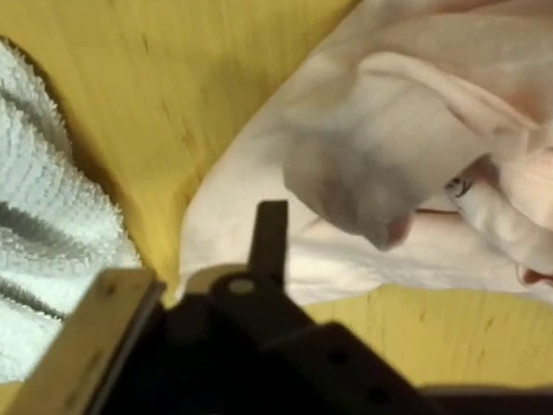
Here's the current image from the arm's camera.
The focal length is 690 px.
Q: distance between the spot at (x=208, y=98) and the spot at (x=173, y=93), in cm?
Straight line: 1.2 centimeters.
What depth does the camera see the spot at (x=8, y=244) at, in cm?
The spot at (x=8, y=244) sits about 26.7 centimeters away.
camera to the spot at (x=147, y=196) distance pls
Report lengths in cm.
Roughly 29.0 centimeters.
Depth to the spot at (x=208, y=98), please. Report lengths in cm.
Approximately 24.6 centimeters.
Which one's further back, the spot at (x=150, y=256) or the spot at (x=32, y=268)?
the spot at (x=150, y=256)
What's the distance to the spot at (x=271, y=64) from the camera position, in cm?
The depth is 23.3 centimeters.
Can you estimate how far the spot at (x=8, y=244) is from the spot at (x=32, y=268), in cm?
My estimate is 1.5 centimeters.
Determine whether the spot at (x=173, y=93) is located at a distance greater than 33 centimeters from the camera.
No.
